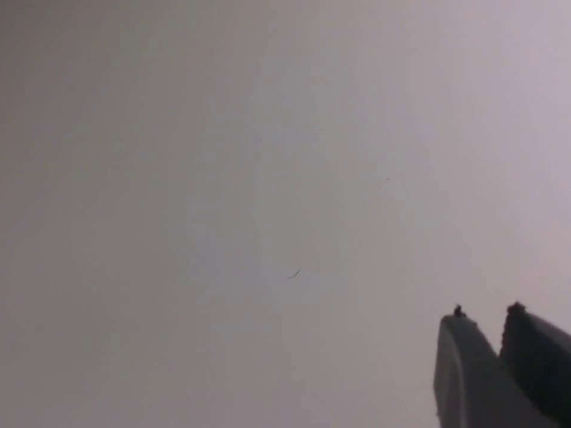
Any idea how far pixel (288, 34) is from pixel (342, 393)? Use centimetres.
27.9 cm.

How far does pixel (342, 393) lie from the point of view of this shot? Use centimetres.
38.1 cm.

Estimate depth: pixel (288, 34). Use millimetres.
436 mm.

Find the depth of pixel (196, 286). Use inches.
15.6 in.

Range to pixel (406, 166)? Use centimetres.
41.3 cm.

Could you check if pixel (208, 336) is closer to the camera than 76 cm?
Yes.

